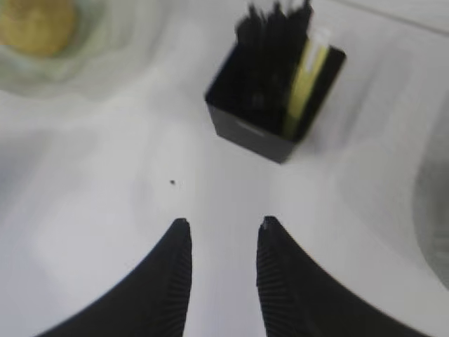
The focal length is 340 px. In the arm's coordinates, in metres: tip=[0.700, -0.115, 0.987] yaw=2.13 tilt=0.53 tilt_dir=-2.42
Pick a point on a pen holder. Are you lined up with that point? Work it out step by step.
Pen holder: pixel (234, 126)
Going straight down, the gripper lands at: (239, 203)
Offset right in the picture ~ -0.001 m
Offset up in the picture ~ 0.061 m
Picture right, in the arm's axes = (cos(yaw), sin(yaw)) = (cos(2.13), sin(2.13)) = (-0.531, 0.848)
Picture up, in the arm's axes = (-sin(yaw), cos(yaw)) = (-0.848, -0.531)
Move = offset right * picture right + offset up * picture up = -0.001 * (-0.531, 0.848) + 0.061 * (-0.848, -0.531) = (-0.051, -0.033) m
New position = tip + move = (0.700, -0.115) + (-0.051, -0.033) = (0.649, -0.148) m
Length of the move = sqrt((-0.051)**2 + (-0.033)**2) = 0.061 m
Lined up (within 0.02 m)? 0.061 >= 0.02, so no
